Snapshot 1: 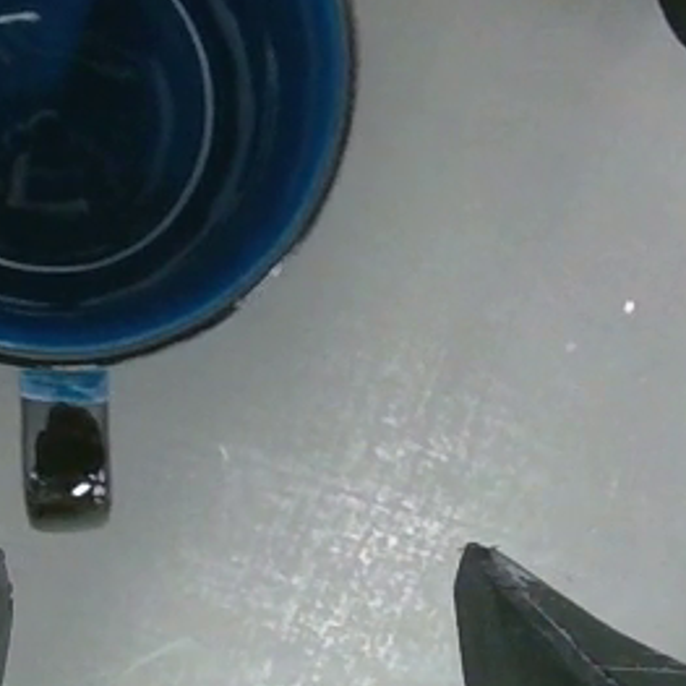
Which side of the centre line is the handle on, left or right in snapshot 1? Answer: Left
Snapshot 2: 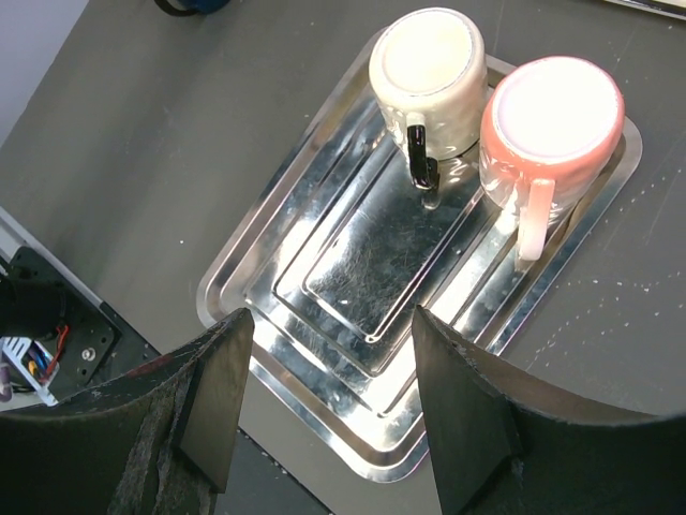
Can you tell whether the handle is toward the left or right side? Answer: Right
